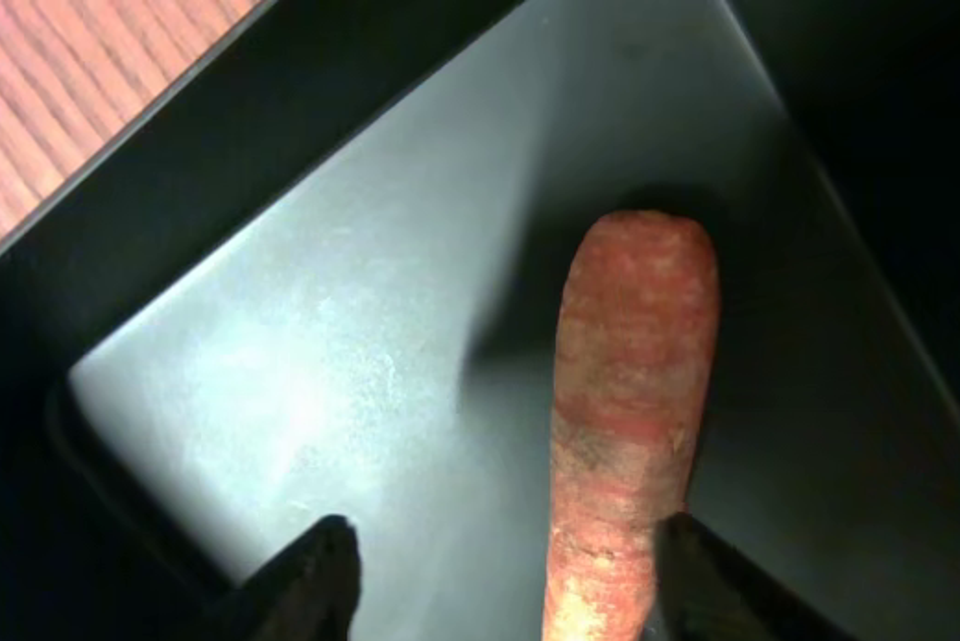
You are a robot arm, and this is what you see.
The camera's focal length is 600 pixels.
fingertip approach offset of the carrot stick @ column 637, row 320: 0.6 inches.
hand-cam up/down offset from the gripper axis to the carrot stick @ column 637, row 320: 1.3 inches up.
the carrot stick @ column 637, row 320 lateral position vs fingertips: 0.9 inches to the right.
